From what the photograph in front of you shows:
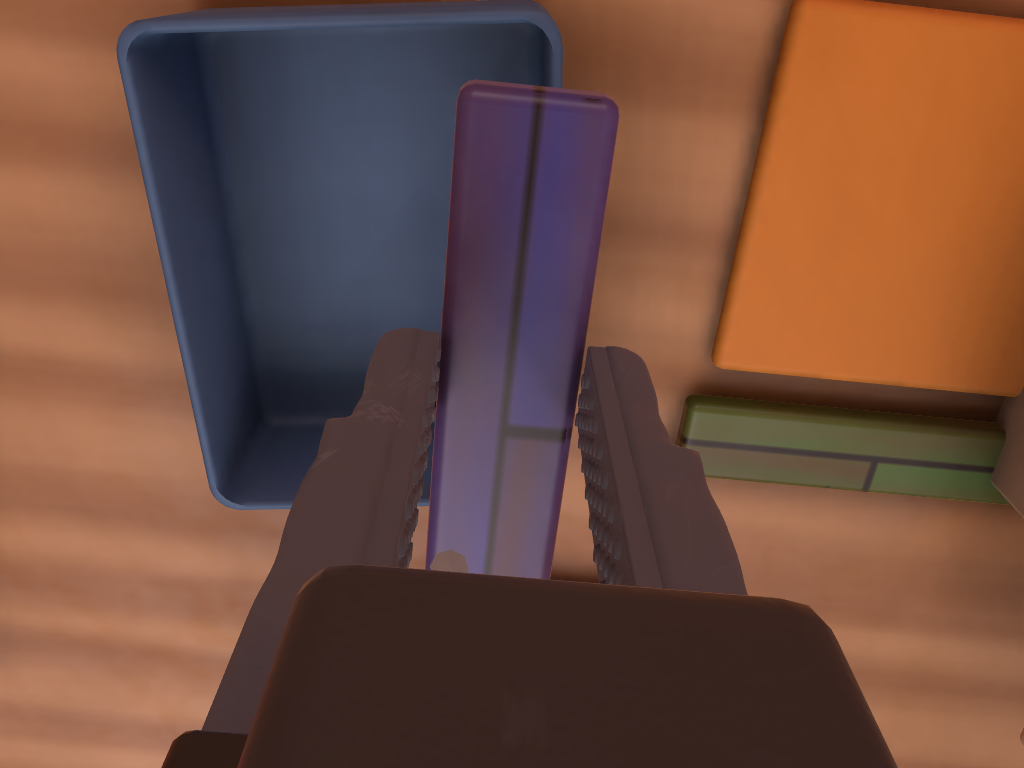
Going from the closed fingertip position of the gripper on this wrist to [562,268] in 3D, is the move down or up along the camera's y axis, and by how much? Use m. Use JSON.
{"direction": "up", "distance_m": 0.020}

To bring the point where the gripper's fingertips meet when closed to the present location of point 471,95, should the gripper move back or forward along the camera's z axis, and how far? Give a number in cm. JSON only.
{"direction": "back", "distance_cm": 2.4}

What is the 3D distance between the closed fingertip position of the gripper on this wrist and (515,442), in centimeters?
1.4

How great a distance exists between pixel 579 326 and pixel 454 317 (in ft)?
0.077

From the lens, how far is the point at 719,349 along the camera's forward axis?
0.892 feet

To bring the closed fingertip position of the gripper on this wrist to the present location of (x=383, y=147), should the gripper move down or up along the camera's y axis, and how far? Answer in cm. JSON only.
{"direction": "up", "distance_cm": 6.6}

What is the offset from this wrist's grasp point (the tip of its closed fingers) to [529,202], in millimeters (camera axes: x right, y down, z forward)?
(4, -31, -16)

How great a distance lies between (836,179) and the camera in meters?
0.247

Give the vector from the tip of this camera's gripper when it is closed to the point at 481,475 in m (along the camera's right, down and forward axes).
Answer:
(-0.006, 0.020, 0.009)

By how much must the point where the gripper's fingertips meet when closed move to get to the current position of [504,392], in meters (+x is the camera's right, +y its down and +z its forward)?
(-0.001, 0.003, 0.001)

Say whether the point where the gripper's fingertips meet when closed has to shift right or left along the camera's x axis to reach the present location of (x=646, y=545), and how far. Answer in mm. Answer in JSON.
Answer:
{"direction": "right", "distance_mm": 17}

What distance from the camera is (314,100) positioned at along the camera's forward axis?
243 millimetres

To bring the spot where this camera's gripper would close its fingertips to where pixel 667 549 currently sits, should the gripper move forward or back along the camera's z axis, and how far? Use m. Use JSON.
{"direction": "back", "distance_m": 0.061}

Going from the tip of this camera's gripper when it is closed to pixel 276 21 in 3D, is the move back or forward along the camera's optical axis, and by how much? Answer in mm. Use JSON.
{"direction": "forward", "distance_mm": 22}

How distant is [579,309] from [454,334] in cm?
2.4

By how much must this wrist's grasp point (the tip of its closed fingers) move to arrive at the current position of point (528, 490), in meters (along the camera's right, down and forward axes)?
(0.004, 0.023, 0.011)

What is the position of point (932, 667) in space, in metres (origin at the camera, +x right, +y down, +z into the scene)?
(0.165, 0.111, 0.339)

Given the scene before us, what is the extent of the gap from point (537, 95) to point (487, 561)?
0.097m

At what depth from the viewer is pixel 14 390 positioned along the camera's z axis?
286 millimetres

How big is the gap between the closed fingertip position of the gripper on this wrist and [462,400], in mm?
10
